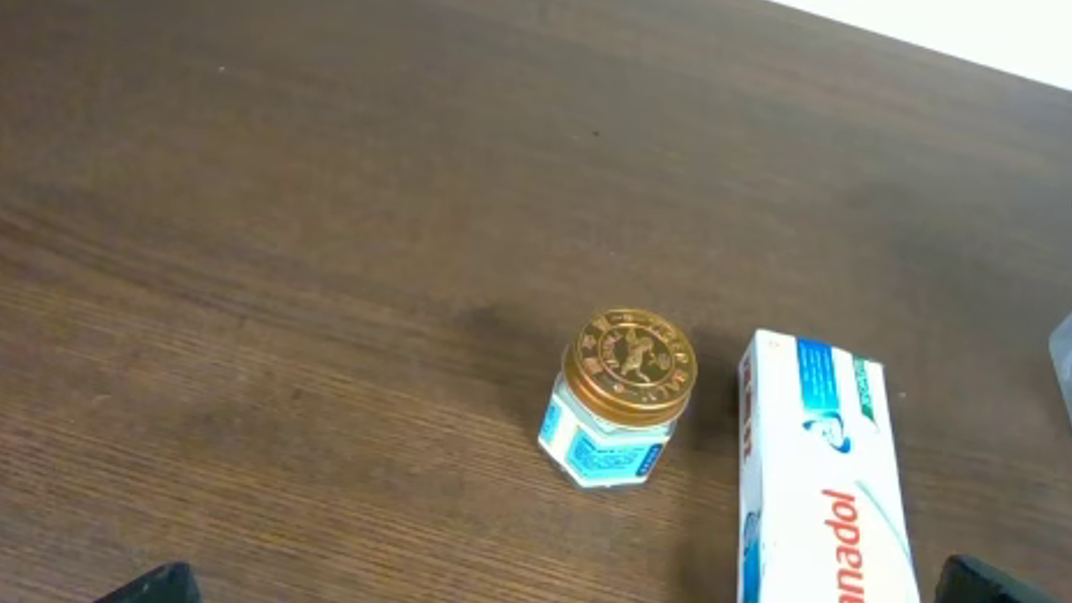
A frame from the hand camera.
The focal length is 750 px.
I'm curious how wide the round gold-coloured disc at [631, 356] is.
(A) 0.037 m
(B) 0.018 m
A
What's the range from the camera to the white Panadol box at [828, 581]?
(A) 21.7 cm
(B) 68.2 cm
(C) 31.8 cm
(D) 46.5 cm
A
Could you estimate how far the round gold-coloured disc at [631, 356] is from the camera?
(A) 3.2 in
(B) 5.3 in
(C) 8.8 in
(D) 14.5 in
C
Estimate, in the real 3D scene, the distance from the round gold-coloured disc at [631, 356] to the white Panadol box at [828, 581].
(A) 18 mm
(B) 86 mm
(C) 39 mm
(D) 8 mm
B
